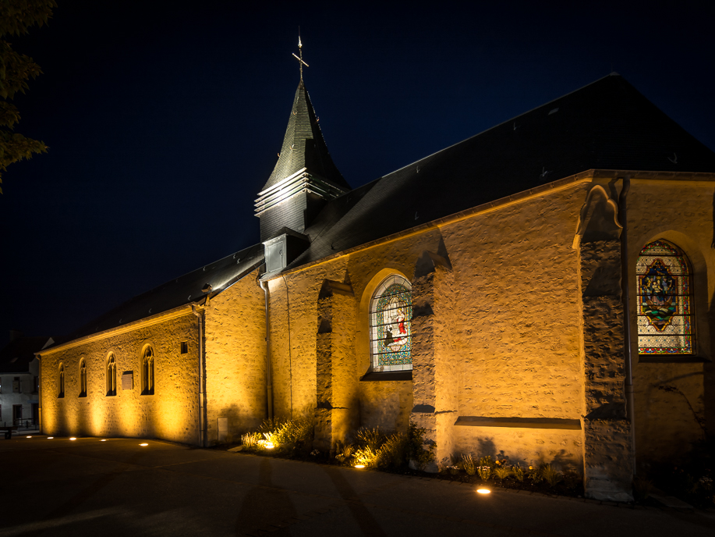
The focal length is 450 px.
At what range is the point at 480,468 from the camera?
26.9 ft

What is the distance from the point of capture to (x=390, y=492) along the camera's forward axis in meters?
7.37

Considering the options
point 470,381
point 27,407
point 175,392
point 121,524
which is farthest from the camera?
point 27,407

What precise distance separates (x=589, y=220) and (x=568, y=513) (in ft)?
15.4

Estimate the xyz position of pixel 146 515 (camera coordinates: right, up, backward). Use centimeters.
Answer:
(-306, -358, -654)

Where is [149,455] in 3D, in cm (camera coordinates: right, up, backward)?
(-559, -501, -1211)

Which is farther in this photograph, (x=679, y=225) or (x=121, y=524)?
(x=679, y=225)

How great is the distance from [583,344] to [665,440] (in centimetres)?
224

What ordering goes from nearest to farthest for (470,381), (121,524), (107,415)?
(121,524), (470,381), (107,415)

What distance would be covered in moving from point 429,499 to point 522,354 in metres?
3.25

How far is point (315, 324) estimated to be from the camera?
12.8 metres

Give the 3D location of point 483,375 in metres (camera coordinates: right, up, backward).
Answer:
(2.55, -2.16, -9.09)

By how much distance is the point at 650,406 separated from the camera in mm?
7726

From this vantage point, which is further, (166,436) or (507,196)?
(166,436)

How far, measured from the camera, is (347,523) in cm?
593

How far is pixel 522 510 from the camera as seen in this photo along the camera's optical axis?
6315 millimetres

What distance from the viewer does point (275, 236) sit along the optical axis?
1508 centimetres

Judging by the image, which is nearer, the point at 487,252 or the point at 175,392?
the point at 487,252

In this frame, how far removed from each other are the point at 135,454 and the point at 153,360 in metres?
4.23

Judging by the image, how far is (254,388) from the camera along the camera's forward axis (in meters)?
14.1

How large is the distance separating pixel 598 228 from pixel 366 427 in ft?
22.5

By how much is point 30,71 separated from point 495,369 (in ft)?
30.2

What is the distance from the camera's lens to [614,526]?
18.6 ft
